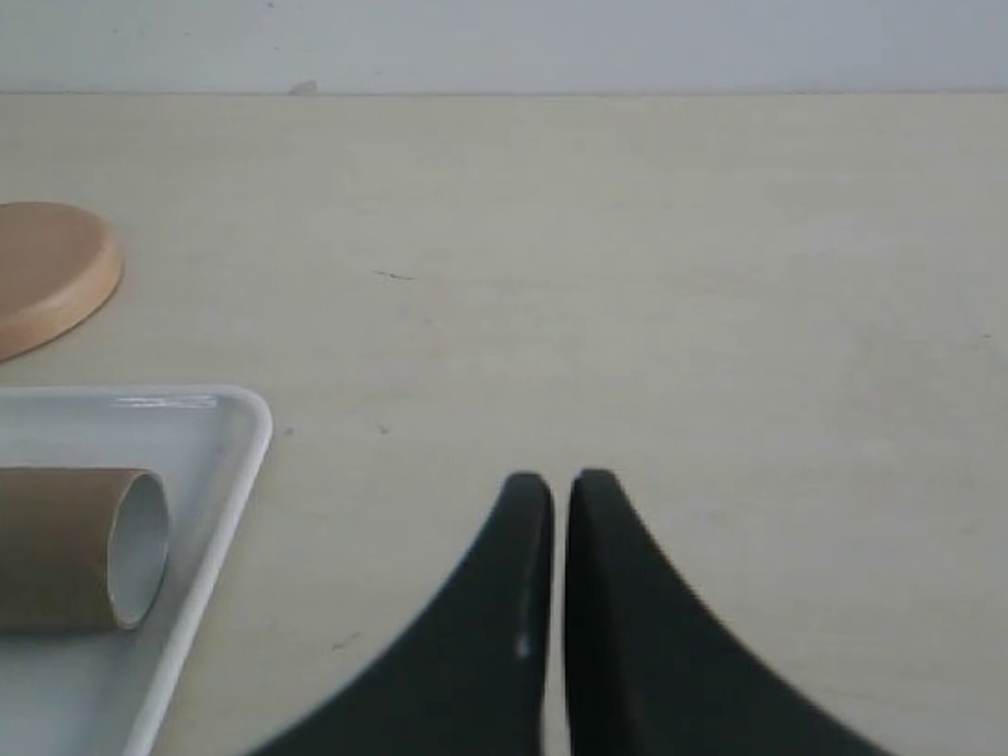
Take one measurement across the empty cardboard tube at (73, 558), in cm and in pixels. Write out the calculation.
Real span ≈ 5.1 cm
Edges: (73, 469), (73, 630)
Span in pixels = 630 - 469 = 161 px
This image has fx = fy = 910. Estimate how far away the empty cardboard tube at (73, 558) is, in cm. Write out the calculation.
Distance from the camera = focal length · real span / span in pixels = 910 · 5.1 / 161 = 28.8 cm
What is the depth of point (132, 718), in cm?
28.3
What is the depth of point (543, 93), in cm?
67.9
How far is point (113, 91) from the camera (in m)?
0.69
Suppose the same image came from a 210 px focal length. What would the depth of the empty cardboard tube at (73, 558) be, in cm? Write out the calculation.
Distance from the camera = focal length · real span / span in pixels = 210 · 5.1 / 161 = 6.7 cm
